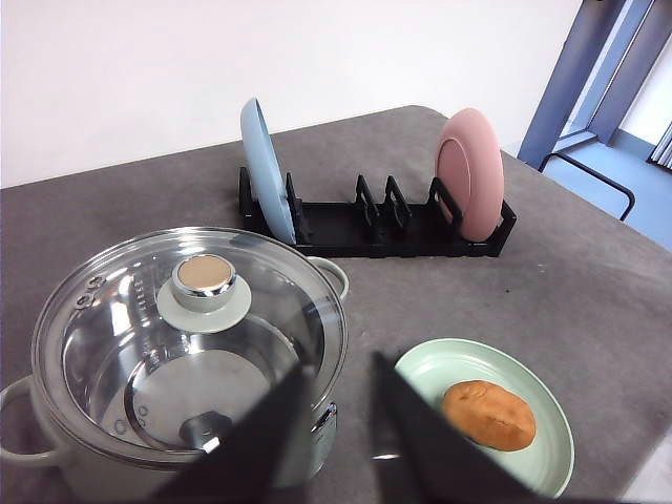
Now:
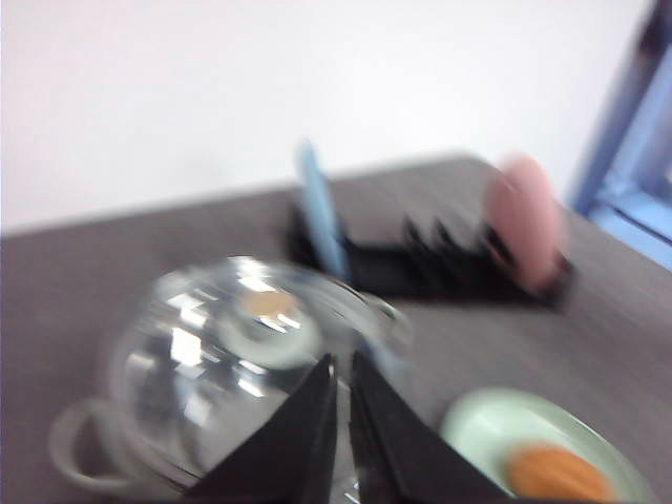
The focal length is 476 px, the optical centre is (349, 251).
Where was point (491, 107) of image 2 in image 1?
[443, 56]
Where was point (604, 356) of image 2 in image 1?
[541, 299]
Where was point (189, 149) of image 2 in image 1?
[129, 111]
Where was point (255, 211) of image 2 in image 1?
[204, 173]
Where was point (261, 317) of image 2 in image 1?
[202, 289]
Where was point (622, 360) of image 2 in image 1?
[557, 302]
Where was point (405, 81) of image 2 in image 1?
[353, 31]
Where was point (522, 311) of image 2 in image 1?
[467, 261]
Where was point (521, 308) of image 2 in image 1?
[466, 258]
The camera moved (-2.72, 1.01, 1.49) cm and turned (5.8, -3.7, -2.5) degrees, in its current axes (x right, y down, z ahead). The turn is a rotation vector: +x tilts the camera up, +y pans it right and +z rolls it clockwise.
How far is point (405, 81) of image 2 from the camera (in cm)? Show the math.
Same point in image 1: (353, 31)
Lens distortion: small
Corrected for the turn = (353, 31) rotated by (-5.8, 3.7, 2.5) degrees = (391, 87)
Shift in x = 391 - 405 = -14 px
Pixels from centre = 391 - 349 = 42 px
Depth = (focal length × move right - pixels from centre × move ahead) / shift = (476 × (-2.72) - 42 × 1.49) / (-14) = (-1294.72 - 62.58) / (-14) = -1357.3 / (-14) = 97.0 cm
